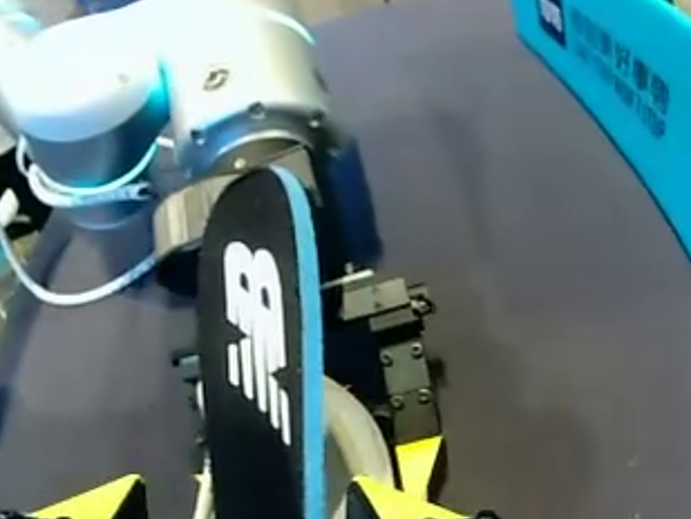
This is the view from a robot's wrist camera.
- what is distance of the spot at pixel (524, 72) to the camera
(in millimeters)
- 433 mm.
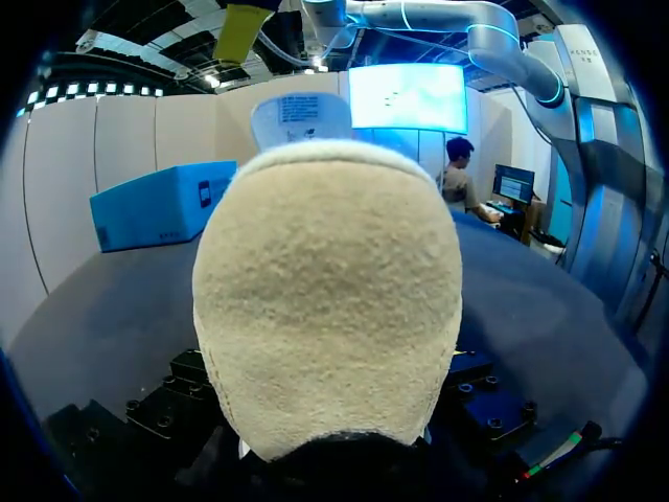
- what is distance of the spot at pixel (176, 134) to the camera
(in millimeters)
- 1749 mm.
